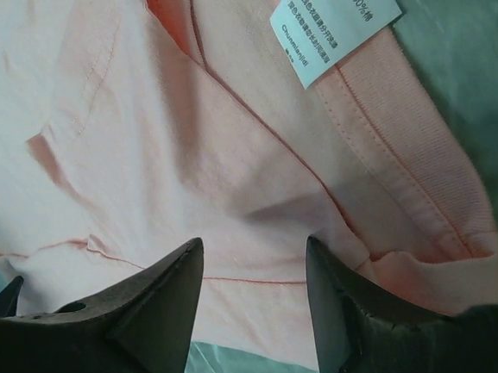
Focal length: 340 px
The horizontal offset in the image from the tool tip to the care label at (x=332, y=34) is 0.026 m to the right.
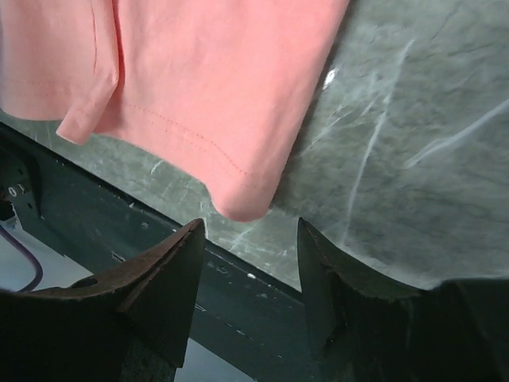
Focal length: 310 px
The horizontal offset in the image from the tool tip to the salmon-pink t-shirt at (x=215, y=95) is 0.017 m to the left.
